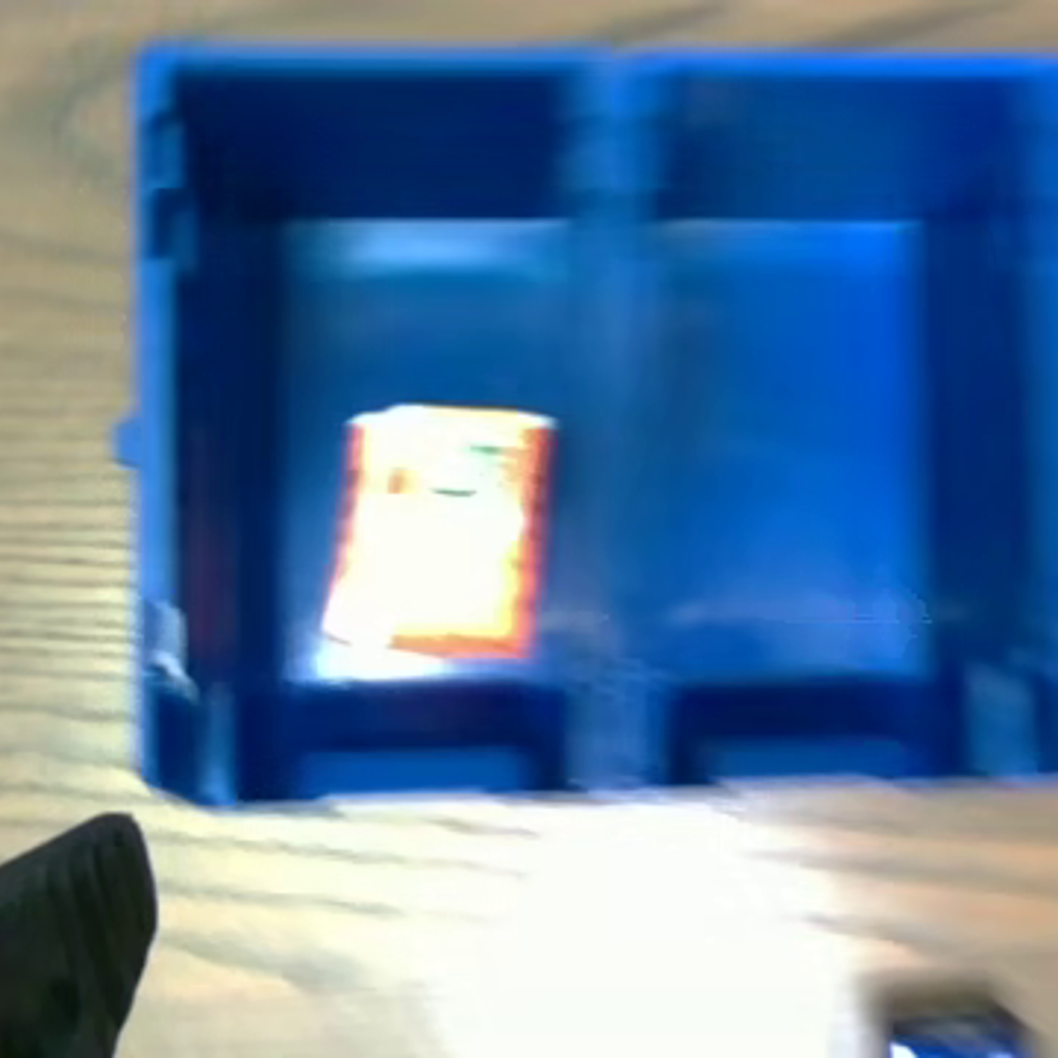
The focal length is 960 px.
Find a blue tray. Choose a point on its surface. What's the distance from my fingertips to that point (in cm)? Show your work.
Where the fingertips would meet: pixel (593, 884), depth ≈ 9.6 cm
Blue tray: pixel (936, 318), depth ≈ 27.1 cm
Ahead = object depth - fingertip depth = 27.1 - 9.6 = 17.5 cm
Right of the fingertips ≈ 9.8 cm
Down from the fingertips ≈ -9.6 cm
Total distance = √(ahead² + right² + down²) = √(17.5² + 9.8² + (-9.6)²) = 22.2 cm
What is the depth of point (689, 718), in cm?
26.8
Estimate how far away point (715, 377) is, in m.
0.280
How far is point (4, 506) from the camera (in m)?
0.270
